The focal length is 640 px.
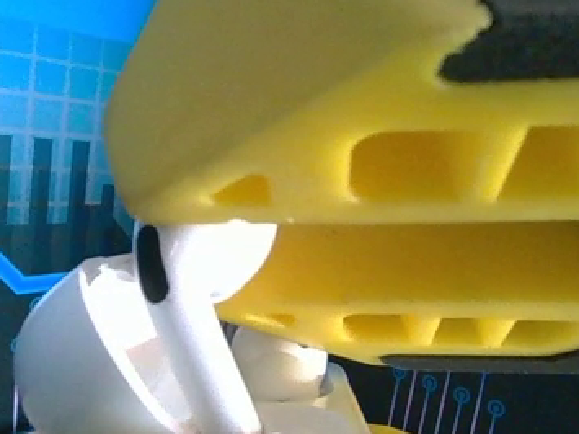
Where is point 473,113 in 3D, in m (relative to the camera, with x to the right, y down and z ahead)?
(0.013, -0.007, 0.045)

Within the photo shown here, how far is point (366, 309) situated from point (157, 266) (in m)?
0.031

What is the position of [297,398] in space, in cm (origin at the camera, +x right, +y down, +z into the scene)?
(0.1, 2.2, 7.6)

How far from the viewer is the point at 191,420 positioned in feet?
0.202

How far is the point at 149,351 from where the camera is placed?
0.064 metres

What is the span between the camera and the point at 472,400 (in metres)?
0.651

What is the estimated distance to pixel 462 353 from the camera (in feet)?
0.304

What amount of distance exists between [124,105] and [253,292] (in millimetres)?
29

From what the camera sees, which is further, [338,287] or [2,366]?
[2,366]

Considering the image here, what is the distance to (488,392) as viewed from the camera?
25.21 inches

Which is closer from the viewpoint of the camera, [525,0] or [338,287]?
[525,0]

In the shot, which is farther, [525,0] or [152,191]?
[152,191]

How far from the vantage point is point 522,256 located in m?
0.083

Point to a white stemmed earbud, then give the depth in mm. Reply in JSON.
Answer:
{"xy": [193, 343], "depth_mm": 60}

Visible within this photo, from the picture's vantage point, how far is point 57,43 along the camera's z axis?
605 mm

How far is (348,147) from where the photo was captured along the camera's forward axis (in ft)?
0.162

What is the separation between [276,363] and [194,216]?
0.097ft

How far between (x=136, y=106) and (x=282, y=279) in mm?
31
